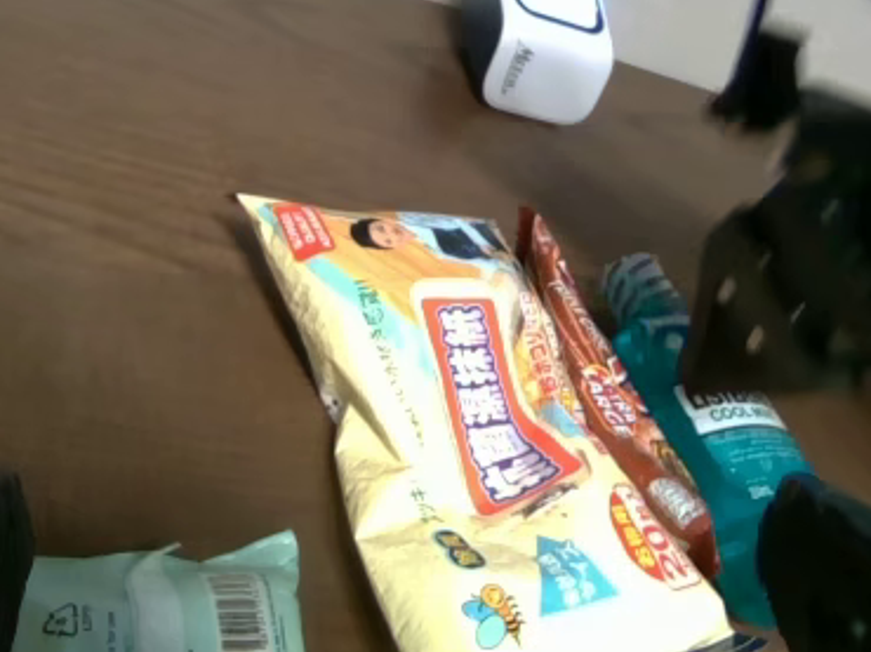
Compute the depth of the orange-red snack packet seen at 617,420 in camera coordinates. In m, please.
Looks like 0.308 m.
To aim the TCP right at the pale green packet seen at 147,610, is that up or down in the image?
Down, toward the pale green packet seen at 147,610.
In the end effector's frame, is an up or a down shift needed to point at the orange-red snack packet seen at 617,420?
Go down.
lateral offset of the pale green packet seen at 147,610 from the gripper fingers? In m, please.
My estimate is 0.061 m to the left.
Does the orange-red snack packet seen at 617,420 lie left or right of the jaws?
That's right.
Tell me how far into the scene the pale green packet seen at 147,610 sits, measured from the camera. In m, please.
It's roughly 0.193 m from the lens.
